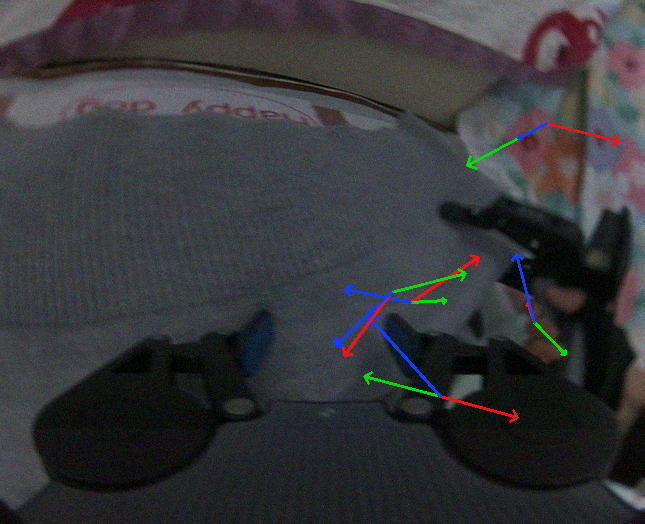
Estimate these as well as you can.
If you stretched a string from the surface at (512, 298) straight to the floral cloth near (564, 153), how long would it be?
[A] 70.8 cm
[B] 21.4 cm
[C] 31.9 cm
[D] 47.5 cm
[D]
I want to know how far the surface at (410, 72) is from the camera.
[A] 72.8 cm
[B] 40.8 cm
[B]
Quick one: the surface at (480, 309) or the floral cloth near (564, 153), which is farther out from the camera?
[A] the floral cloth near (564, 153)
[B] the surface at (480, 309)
[A]
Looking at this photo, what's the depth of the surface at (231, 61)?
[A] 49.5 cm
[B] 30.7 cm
[B]
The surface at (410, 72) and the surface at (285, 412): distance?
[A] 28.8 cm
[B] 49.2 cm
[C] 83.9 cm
[B]
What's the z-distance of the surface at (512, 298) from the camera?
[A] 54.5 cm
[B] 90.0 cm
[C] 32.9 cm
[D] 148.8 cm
[C]
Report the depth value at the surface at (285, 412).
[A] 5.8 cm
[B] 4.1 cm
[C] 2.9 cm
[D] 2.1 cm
[A]
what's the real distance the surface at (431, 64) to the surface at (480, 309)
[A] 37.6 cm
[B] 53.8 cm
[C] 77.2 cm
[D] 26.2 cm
[A]
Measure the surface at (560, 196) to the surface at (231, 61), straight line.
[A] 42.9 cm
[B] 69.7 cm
[B]
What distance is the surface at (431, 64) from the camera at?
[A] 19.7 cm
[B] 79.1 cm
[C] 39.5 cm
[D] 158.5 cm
[C]
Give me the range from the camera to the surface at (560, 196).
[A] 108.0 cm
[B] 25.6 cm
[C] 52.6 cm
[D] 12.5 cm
[C]
